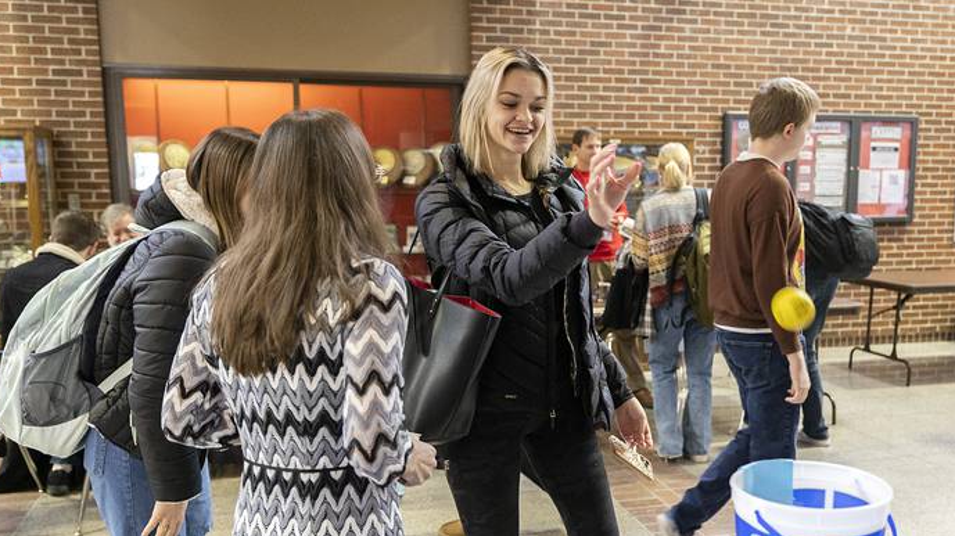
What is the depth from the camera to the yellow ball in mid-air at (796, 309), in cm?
163.1
